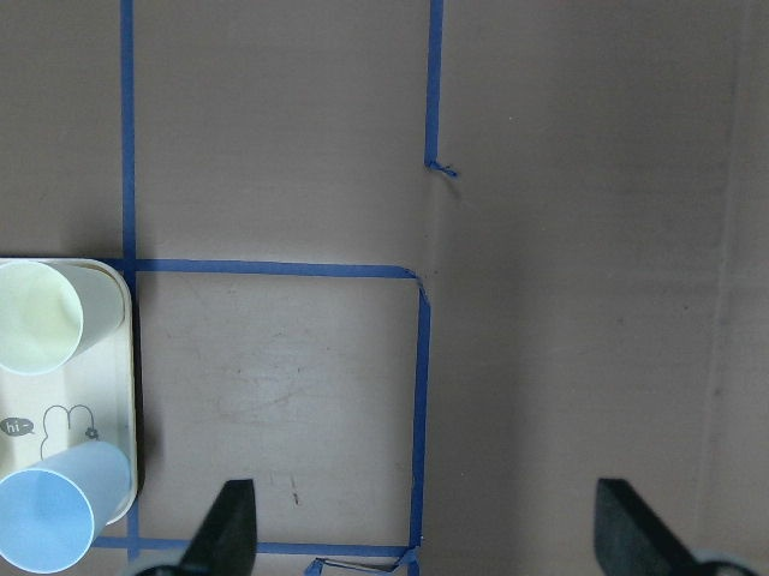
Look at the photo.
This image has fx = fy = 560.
gripper aim correction toward the cup at (60, 501) ... 27.8 cm to the left / 14.5 cm down.
the cup at (60, 501) distance along gripper axis ... 27.1 cm.
